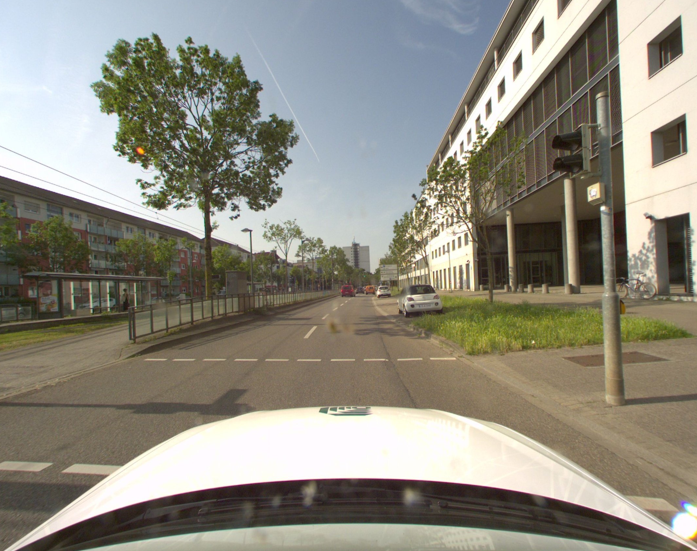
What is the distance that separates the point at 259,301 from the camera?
59.2 feet

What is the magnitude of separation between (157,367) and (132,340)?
2590 mm

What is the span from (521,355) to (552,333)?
53.2 inches

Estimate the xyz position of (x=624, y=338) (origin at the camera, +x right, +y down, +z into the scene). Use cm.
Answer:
(551, 125, 641)

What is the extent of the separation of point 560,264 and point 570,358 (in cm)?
3471

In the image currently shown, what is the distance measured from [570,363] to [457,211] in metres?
8.35

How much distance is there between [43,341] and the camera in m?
9.84

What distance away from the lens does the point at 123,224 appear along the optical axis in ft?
176

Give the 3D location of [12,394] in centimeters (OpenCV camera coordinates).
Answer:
(-532, 186, 481)

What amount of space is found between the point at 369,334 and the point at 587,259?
116 ft

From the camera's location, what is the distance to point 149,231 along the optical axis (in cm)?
6050

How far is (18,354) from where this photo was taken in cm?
767

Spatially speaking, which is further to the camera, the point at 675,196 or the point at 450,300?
the point at 450,300

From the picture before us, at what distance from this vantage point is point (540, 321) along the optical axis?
854 cm

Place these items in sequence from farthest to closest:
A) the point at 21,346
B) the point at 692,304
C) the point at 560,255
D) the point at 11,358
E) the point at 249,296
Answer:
1. the point at 560,255
2. the point at 249,296
3. the point at 692,304
4. the point at 21,346
5. the point at 11,358

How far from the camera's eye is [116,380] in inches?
214

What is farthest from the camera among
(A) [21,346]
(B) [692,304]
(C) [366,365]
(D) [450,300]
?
(D) [450,300]

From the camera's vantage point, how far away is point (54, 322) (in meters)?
15.3

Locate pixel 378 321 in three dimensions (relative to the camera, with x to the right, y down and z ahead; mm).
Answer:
(1300, 1979, 13611)

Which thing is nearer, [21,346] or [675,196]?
[21,346]

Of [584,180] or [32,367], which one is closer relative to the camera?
[584,180]

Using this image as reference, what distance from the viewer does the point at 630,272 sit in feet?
46.2

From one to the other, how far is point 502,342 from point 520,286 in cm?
2149
